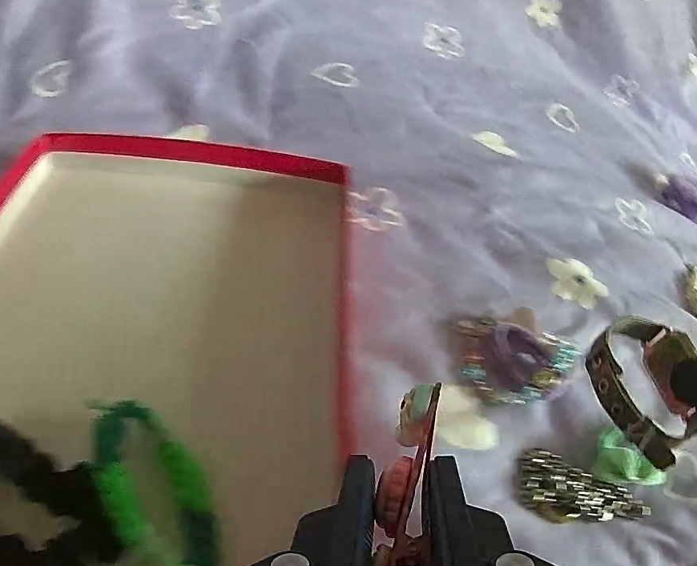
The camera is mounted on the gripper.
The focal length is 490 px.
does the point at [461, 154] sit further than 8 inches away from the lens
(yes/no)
yes

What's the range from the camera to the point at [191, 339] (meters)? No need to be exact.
Depth: 0.23 meters.

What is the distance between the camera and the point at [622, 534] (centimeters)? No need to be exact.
Somewhere near 18 centimeters.

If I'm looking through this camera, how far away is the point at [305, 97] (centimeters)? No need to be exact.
It's 38 centimeters away.

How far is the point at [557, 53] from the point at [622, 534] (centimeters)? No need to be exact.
Close to 52 centimeters.

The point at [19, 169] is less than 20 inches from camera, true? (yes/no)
yes

